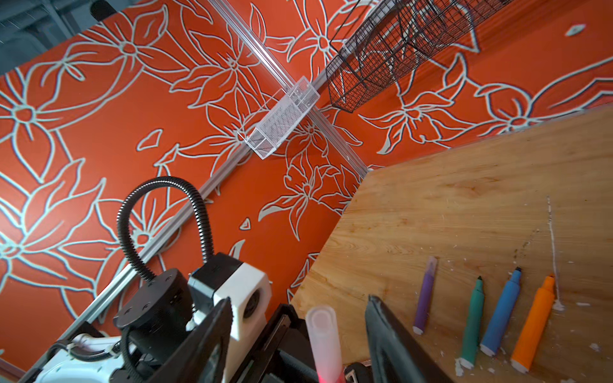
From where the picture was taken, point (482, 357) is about 0.281 m away.
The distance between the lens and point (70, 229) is 0.529 m.
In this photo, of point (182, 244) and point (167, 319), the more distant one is point (182, 244).
